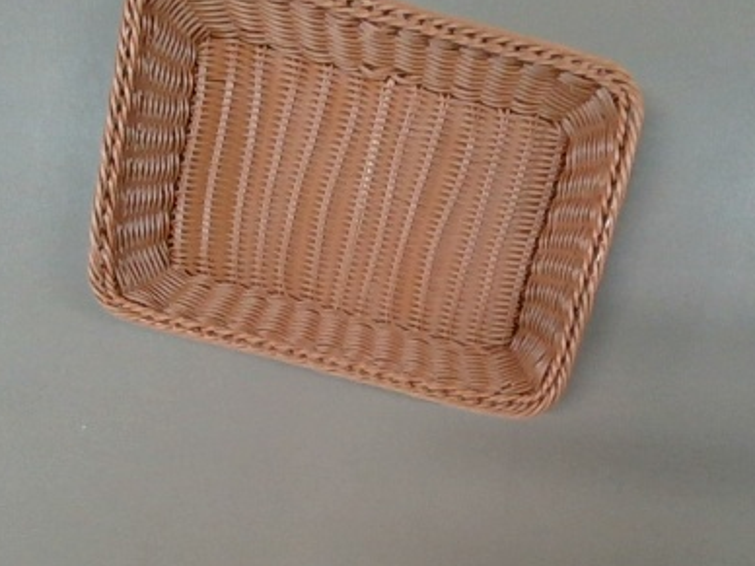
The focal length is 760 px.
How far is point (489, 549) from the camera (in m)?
0.625
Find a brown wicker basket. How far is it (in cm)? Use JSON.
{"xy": [359, 185], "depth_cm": 56.0}
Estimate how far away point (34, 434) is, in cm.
61.2
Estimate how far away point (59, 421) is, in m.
0.608
